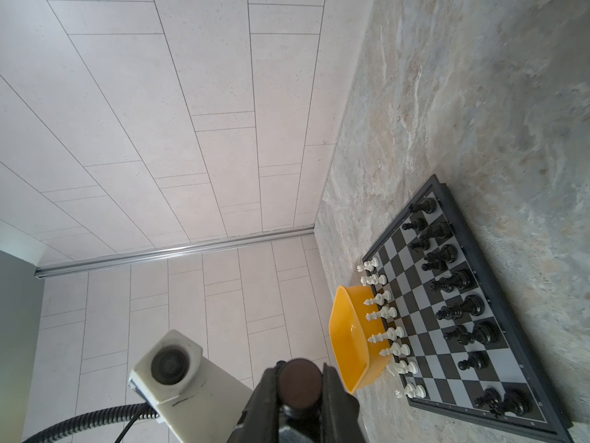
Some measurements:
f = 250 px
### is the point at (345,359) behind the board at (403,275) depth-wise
Yep

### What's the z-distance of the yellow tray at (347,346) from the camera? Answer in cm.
About 62.2cm

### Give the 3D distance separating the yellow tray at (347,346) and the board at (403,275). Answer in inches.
About 13.4in

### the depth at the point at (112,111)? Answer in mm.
About 488mm

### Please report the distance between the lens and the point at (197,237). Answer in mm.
About 908mm

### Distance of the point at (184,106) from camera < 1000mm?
Yep

